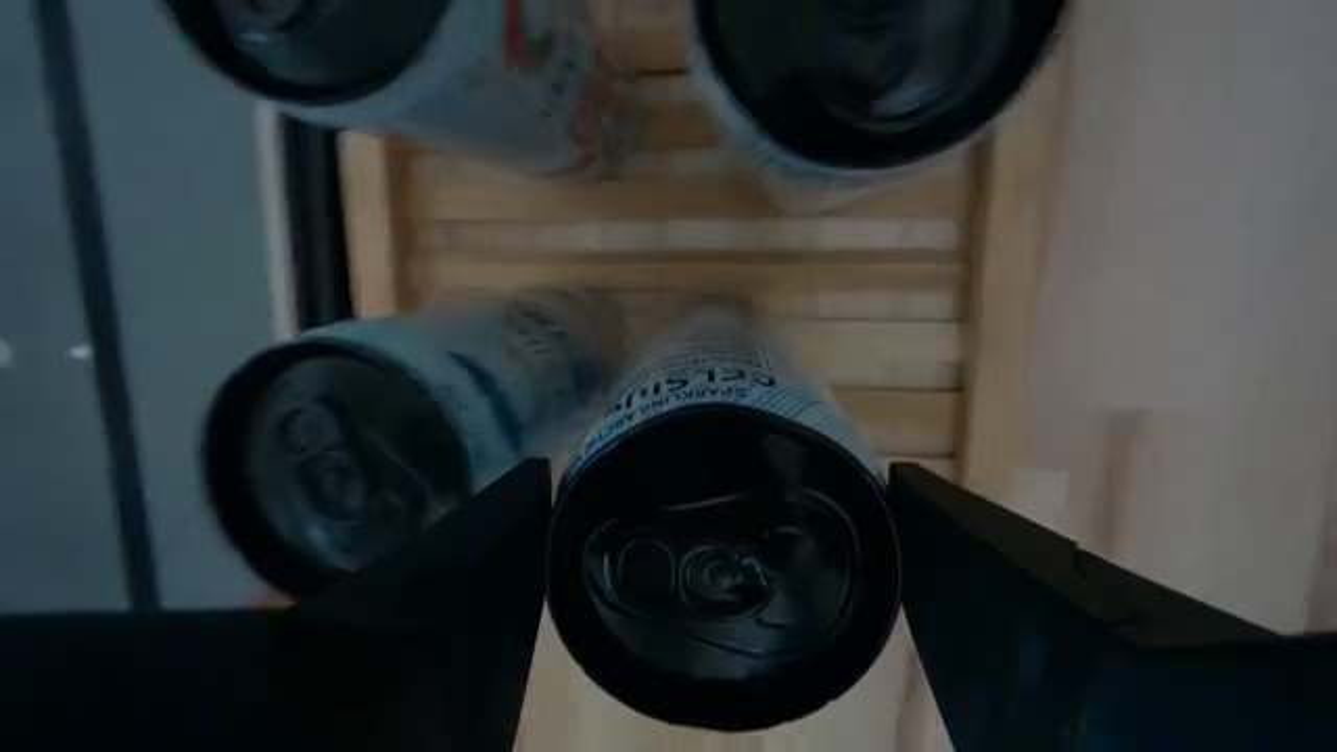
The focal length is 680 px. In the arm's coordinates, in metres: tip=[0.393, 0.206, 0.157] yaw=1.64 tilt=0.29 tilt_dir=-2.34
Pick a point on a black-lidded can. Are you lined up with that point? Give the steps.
Black-lidded can: at (851, 86)
Spot straight below the gripper: (735, 500)
Offset right in the image ~ 0.017 m
Offset up in the image ~ 0.064 m
Image right, in the arm's axes = (cos(yaw), sin(yaw)) = (cos(1.64), sin(1.64)) = (-0.069, 0.998)
Image up, in the arm's axes = (-sin(yaw), cos(yaw)) = (-0.998, -0.069)
Move = offset right * image right + offset up * image up = 0.017 * (-0.069, 0.998) + 0.064 * (-0.998, -0.069) = (-0.065, 0.013) m
New position = tip + move = (0.393, 0.206) + (-0.065, 0.013) = (0.328, 0.219) m
Length of the move = sqrt((-0.065)**2 + 0.013**2) = 0.066 m
Lined up (within 0.02 m)? 0.066 >= 0.02, so no
